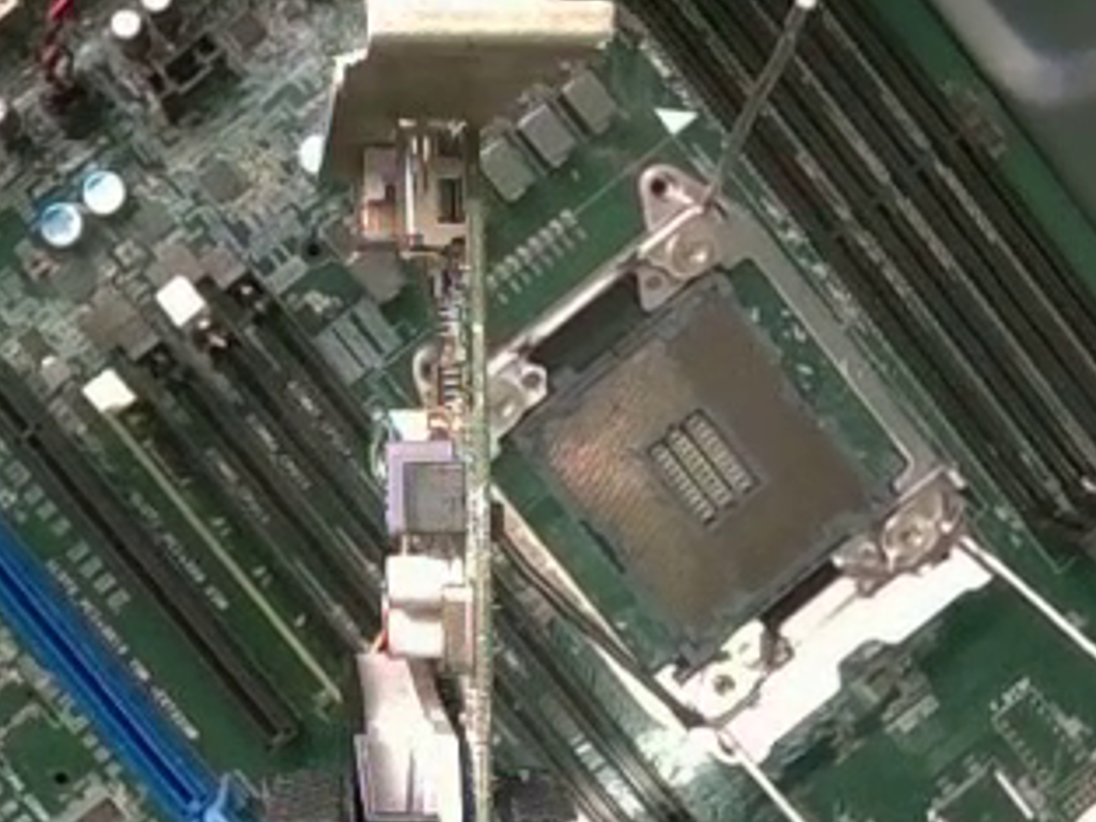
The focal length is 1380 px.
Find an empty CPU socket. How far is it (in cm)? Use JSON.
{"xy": [698, 466], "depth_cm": 26.8}
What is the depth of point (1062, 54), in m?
0.25
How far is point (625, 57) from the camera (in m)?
0.27
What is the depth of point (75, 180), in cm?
26.4
